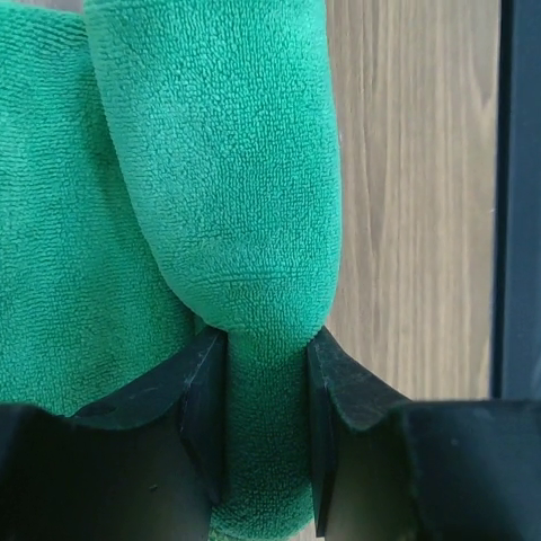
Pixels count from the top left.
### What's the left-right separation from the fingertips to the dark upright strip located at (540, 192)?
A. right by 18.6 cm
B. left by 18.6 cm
A

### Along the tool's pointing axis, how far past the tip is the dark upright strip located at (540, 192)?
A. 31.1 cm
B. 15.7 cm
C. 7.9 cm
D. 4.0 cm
B

